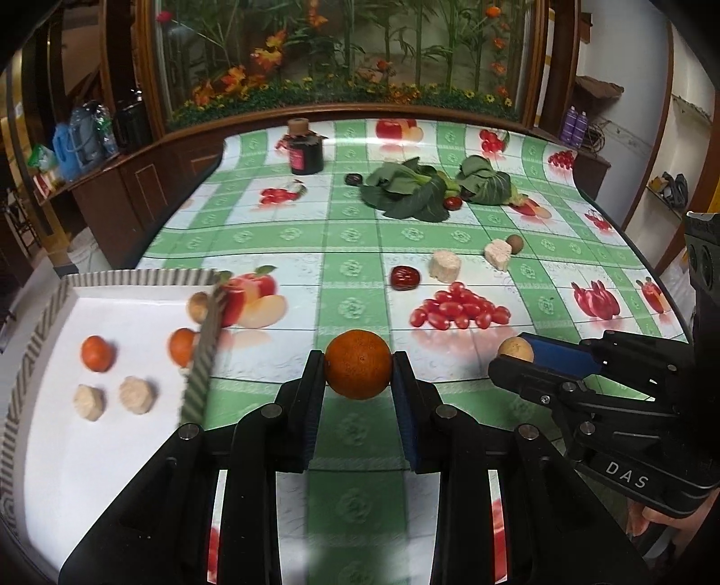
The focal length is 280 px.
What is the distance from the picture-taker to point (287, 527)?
11.6cm

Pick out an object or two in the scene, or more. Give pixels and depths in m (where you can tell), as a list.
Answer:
- red date [404, 277]: 0.234 m
- white tray [68, 450]
- brown round fruit [515, 243]: 0.274 m
- dark jar [307, 151]: 0.385 m

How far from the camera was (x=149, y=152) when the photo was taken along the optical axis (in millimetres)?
892

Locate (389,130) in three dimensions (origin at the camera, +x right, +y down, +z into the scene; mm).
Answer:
(63, -309, 457)

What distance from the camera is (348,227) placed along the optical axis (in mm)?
308

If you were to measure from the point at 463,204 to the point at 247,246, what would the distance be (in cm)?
29.1

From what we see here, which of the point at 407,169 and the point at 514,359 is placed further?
the point at 407,169

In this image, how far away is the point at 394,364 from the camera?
0.367 feet

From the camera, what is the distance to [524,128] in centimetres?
101.2

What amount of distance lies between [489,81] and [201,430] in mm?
1548

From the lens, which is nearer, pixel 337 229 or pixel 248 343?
pixel 248 343

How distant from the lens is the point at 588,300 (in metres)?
0.239

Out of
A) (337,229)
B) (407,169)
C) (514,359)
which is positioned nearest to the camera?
(514,359)

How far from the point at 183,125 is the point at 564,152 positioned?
1.428 m

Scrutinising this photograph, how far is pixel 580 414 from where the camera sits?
0.077m

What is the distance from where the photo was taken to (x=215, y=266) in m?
0.266

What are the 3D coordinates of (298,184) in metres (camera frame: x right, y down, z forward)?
(-0.088, -0.166, 0.391)

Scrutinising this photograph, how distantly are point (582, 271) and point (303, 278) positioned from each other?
34.4cm
